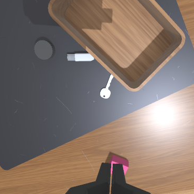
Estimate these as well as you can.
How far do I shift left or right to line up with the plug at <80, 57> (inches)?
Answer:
Left: 2.7 in.
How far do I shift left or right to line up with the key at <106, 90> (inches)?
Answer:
Left: 0.8 in.
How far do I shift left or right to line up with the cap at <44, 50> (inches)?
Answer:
Left: 5.3 in.
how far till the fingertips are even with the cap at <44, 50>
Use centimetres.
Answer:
27.7 cm.
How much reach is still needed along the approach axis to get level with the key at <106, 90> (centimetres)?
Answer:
28.7 cm.
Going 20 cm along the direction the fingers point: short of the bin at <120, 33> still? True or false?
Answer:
True.
